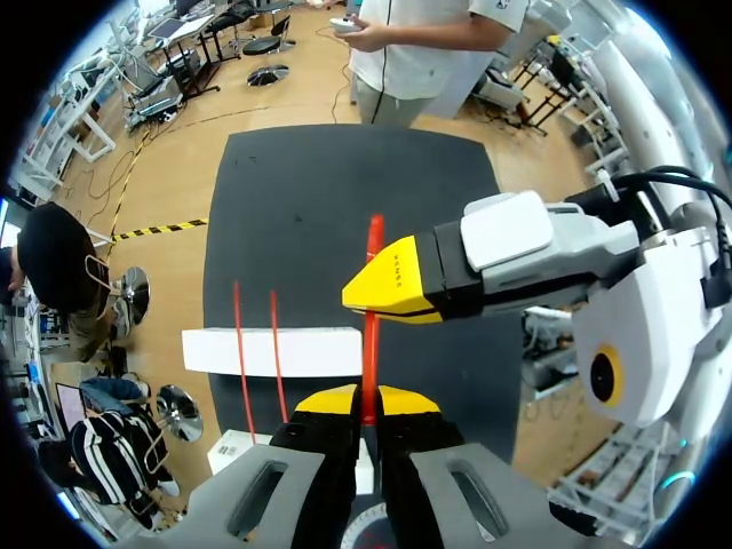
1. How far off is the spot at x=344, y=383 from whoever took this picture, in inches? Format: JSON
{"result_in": 16.3}
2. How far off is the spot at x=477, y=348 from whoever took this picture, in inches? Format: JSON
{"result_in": 18.5}
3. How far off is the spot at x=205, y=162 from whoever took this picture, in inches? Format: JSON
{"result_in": 46.3}
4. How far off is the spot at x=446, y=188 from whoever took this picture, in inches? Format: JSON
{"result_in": 20.0}
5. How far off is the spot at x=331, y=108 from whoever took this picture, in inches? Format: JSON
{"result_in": 53.9}
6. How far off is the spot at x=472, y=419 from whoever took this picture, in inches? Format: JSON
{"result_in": 17.6}
